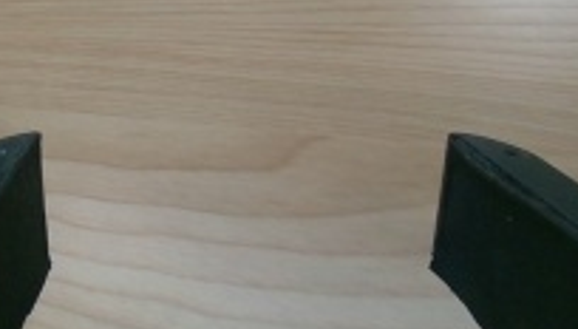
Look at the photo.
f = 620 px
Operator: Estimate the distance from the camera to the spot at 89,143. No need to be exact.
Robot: Approx. 19 centimeters
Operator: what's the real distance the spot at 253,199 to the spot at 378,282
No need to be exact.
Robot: Approx. 4 centimeters
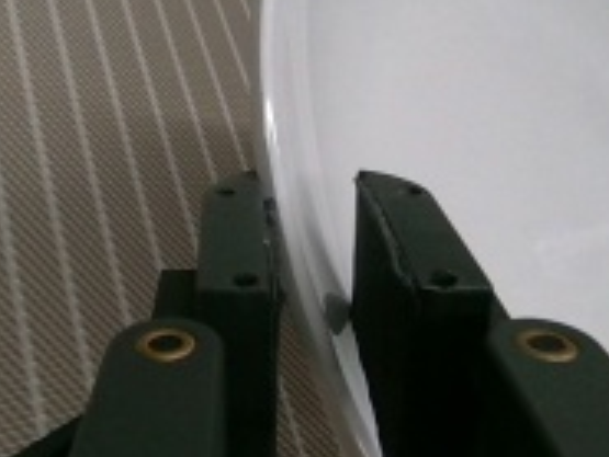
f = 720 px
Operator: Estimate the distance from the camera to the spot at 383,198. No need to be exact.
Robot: Approx. 10 centimeters
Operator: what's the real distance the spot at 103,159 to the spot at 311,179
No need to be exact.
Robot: Approx. 10 centimeters
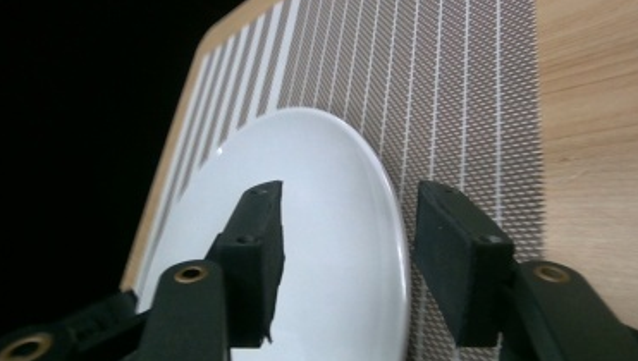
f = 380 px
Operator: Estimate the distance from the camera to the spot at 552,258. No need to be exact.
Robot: Approx. 11 centimeters
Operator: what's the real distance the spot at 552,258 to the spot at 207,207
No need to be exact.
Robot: Approx. 20 centimeters
